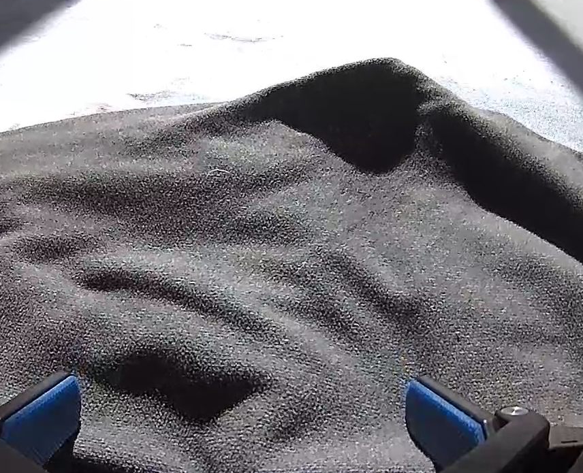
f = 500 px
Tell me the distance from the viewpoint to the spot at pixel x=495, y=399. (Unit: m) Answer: The spot at pixel x=495, y=399 sits about 0.136 m away.
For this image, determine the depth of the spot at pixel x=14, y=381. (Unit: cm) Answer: It's about 13.6 cm away.
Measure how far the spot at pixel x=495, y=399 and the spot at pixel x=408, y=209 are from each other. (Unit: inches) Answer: They're about 3.2 in apart.
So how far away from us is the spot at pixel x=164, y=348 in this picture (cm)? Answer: About 14.5 cm.
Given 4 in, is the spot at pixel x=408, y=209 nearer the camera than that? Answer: no
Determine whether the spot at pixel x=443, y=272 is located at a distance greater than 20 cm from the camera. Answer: no
